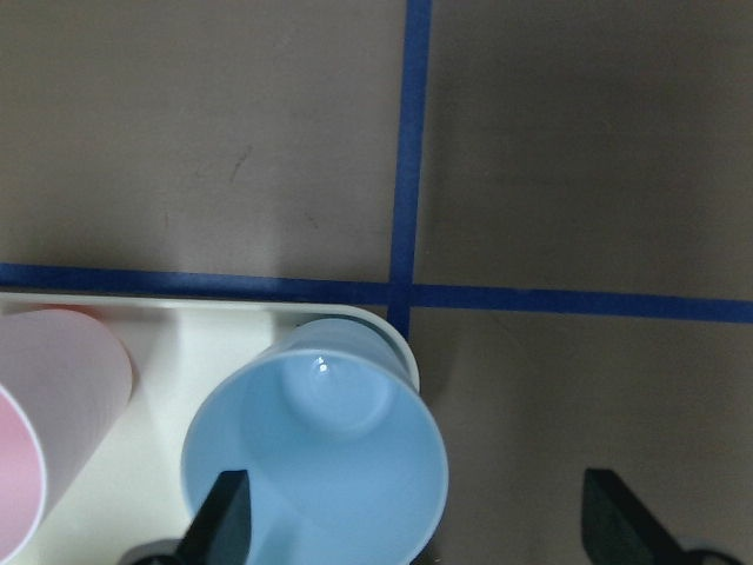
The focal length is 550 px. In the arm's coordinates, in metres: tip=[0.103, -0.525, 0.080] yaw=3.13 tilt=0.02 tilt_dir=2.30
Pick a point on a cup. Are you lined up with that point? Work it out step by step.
Cup: pixel (318, 470)
Where the gripper would land: (420, 473)
Error right in the picture ≈ -0.038 m
Error up in the picture ≈ -0.023 m
Picture right, in the arm's axes = (cos(yaw), sin(yaw)) = (cos(3.13), sin(3.13)) = (-1.000, 0.012)
Picture up, in the arm's axes = (-sin(yaw), cos(yaw)) = (-0.012, -1.000)
Move = error right × picture right + error up × picture up = -0.038 × (-1.000, 0.012) + (-0.023) × (-0.012, -1.000) = (0.038, 0.023) m
New position = tip + move = (0.103, -0.525) + (0.038, 0.023) = (0.141, -0.502) m
Distance to move = √(0.038² + 0.023²) = 0.044 m
Lined up (within 0.02 m)? 0.044 ≥ 0.02, so no
